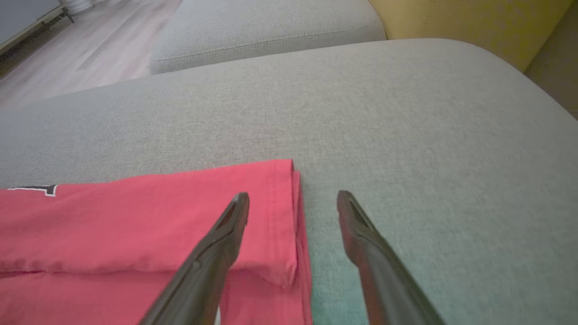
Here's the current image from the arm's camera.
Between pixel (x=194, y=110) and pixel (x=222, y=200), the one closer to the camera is pixel (x=222, y=200).
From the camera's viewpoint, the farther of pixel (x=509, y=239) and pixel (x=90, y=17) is pixel (x=90, y=17).
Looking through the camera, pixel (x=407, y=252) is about 150 millimeters away.
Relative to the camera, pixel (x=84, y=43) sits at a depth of 1642 millimeters.
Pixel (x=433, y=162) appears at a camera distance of 187 millimeters.
